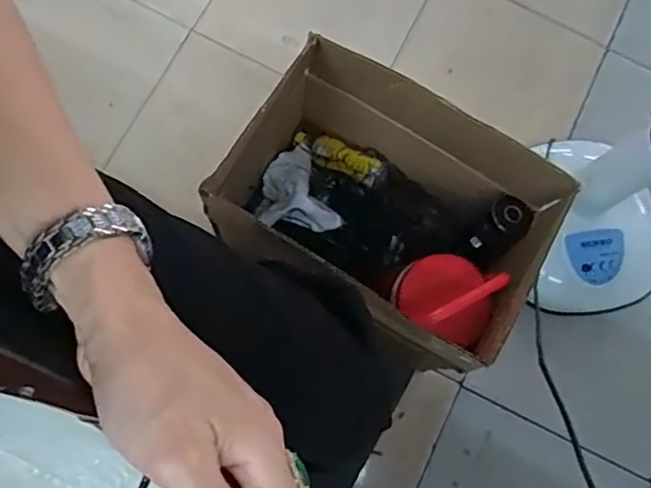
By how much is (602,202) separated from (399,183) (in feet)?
1.239

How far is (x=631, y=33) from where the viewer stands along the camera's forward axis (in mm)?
1409

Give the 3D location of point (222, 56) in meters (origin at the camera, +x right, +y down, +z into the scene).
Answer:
(-0.220, -0.401, 1.314)

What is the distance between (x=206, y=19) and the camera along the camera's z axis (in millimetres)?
1308

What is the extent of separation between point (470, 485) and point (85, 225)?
3.484ft

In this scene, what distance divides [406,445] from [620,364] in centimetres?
44.2

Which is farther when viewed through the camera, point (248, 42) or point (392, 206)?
point (248, 42)

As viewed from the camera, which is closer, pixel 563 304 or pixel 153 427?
pixel 153 427

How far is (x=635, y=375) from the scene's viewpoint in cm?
118.6

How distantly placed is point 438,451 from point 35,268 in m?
1.041

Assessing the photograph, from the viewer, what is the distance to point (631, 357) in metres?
1.190

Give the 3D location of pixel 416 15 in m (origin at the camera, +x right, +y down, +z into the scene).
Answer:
(0.200, -0.499, 1.341)

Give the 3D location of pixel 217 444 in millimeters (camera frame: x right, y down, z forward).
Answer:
(-41, 75, 230)

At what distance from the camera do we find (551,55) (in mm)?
1351

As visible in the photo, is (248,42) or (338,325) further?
(248,42)

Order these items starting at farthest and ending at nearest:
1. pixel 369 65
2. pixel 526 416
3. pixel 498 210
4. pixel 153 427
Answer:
pixel 526 416
pixel 498 210
pixel 369 65
pixel 153 427

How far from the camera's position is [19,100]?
25.8 centimetres

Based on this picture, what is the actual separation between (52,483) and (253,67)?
1.158 meters

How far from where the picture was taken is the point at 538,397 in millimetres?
1145

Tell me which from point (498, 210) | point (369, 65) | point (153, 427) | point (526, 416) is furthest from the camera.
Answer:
point (526, 416)

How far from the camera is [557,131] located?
4.417 ft

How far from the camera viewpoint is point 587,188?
115.3cm

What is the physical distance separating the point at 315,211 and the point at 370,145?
0.545 ft
